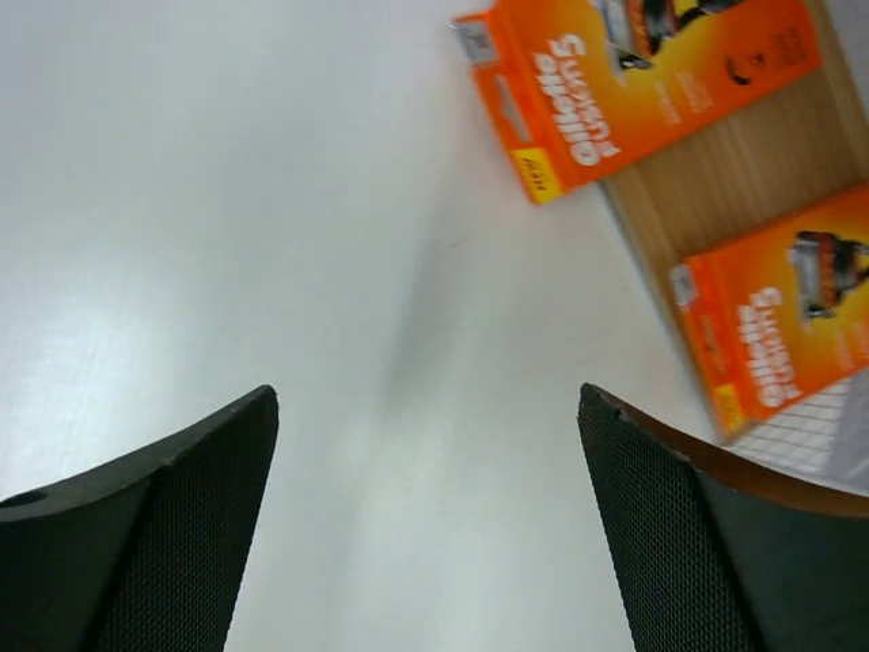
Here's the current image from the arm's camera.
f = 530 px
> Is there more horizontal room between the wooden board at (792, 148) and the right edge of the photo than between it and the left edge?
no
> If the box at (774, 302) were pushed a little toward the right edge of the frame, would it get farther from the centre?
yes
